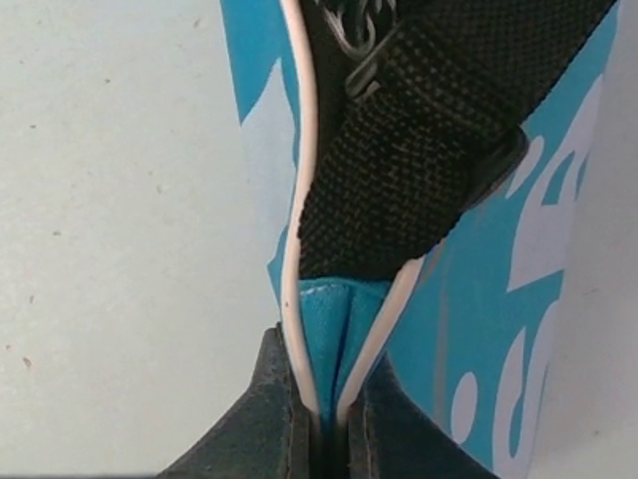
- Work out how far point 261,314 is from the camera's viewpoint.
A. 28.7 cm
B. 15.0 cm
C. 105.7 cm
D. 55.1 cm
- A
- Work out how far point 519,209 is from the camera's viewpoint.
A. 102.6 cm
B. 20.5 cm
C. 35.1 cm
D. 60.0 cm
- B
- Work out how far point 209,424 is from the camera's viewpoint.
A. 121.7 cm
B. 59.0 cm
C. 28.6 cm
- C
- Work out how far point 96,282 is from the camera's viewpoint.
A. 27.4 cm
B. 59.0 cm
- A
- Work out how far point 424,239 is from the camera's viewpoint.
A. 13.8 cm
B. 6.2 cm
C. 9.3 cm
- C
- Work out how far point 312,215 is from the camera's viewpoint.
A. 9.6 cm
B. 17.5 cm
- A
